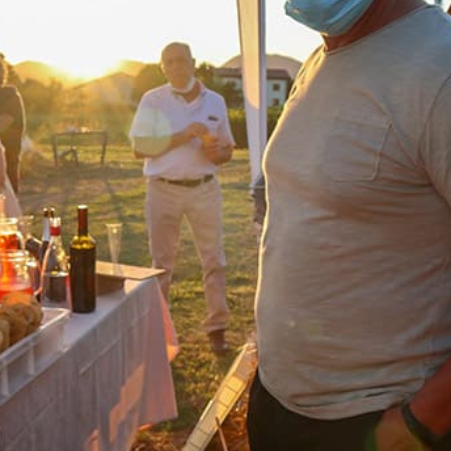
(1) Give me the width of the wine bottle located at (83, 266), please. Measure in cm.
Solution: My estimate is 6.5 cm.
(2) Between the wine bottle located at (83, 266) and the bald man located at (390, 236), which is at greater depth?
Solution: The wine bottle sits farther back.
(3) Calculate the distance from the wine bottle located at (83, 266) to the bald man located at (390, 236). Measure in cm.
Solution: Estimated: 124.2 cm.
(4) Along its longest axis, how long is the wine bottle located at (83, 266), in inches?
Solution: It comes to about 11.2 in.
